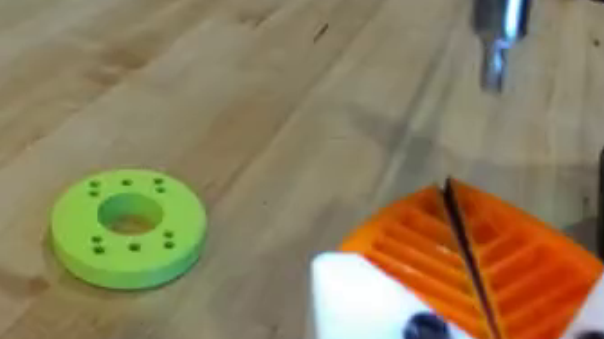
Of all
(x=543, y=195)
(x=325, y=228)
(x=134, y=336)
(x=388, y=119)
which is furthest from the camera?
(x=388, y=119)

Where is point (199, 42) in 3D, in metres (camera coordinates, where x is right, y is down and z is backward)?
(-0.096, -0.118, -0.609)

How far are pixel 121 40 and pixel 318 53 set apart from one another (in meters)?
0.18

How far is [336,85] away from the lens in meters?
0.58

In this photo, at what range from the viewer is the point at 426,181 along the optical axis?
19.33 inches

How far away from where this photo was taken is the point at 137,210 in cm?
40.0

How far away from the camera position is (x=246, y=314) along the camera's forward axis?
0.36m

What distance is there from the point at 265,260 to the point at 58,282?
0.392 feet

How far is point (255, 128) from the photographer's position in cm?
50.9

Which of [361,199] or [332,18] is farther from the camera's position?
[332,18]

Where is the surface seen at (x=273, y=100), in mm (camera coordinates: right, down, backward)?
(-24, -58, -547)

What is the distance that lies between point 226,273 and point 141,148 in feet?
0.43

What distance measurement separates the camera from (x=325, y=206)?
0.45 metres

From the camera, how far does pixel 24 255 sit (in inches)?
14.45

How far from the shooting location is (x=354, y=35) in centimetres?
67.4

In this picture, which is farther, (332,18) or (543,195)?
(332,18)

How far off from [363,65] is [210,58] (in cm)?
14.4

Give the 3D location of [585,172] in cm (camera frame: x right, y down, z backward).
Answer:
(22.7, 0.2, -53.6)

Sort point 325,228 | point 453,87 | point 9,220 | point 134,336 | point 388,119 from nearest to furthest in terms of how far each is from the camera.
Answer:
1. point 134,336
2. point 9,220
3. point 325,228
4. point 388,119
5. point 453,87

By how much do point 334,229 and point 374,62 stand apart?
25.3cm

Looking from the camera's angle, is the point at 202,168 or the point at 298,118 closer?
the point at 202,168

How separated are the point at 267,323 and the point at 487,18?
0.849 feet

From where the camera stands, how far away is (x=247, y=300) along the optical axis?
370mm
